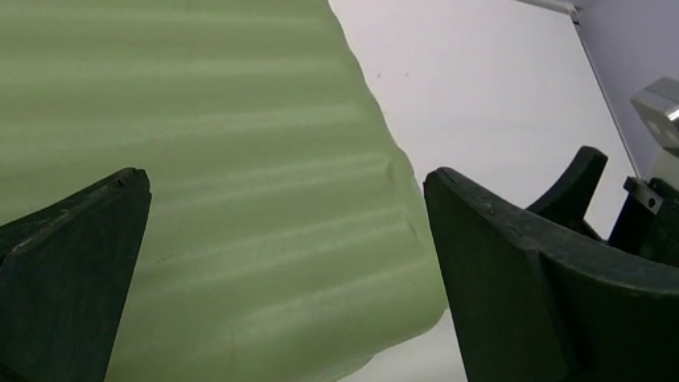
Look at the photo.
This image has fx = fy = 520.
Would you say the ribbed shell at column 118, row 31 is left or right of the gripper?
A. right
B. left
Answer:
B.
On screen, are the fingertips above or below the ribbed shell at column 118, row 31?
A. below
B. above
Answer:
A.
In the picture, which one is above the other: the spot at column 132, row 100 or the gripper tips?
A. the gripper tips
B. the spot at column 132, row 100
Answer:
B.
